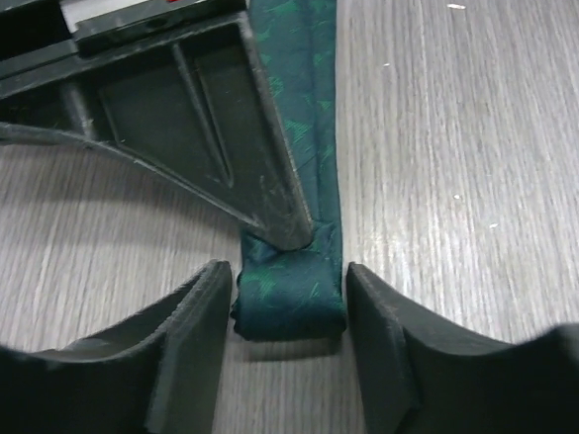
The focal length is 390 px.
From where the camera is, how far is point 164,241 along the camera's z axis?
0.542 ft

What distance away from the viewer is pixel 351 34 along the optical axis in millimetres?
201

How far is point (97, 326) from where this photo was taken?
0.504 ft

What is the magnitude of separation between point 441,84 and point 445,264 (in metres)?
0.090

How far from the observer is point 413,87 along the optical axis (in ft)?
0.609

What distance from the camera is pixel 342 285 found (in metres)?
0.153

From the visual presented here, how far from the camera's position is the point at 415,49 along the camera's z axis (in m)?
0.194

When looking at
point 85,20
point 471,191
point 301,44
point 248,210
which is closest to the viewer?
point 85,20

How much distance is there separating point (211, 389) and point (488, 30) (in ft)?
0.685

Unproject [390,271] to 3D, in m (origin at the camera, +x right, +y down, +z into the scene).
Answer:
(0.040, 0.022, 0.153)

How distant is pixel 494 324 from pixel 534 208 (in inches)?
2.09

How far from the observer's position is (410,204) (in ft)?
0.534

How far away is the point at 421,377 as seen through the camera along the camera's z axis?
6.1 cm

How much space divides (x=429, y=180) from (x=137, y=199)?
5.05 inches

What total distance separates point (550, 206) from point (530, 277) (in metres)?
0.033

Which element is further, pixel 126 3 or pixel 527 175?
pixel 527 175

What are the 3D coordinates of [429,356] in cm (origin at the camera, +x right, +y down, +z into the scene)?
(2.2, 2.2, 6.1)

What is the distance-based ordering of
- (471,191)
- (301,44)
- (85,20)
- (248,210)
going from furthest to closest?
(301,44), (471,191), (248,210), (85,20)

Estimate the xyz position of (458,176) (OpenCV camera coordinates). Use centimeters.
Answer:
(7.3, -1.7, 16.6)

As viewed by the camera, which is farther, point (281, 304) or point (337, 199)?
point (337, 199)

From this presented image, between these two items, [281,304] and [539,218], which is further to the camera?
[539,218]

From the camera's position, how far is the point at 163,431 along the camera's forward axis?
0.230ft

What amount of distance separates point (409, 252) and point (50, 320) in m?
0.147
